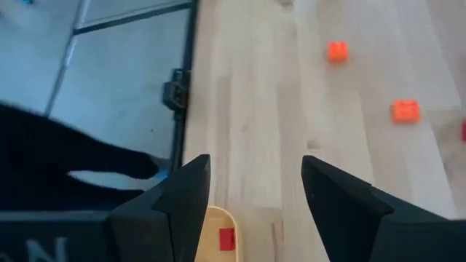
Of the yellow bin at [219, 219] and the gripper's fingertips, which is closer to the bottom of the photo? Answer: The yellow bin at [219, 219].
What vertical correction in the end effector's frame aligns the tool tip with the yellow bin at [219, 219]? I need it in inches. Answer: 9.0 inches down.
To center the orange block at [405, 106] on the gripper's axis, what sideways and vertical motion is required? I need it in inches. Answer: 10.4 inches to the right, 1.6 inches down.
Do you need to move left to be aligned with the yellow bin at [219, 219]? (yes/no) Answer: yes
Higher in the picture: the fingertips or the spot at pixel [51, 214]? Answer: The fingertips.
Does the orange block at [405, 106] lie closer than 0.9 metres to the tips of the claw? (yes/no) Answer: yes
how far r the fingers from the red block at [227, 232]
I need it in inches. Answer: 11.6 inches.
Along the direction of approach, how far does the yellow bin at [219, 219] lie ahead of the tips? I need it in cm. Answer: 22.5 centimetres.
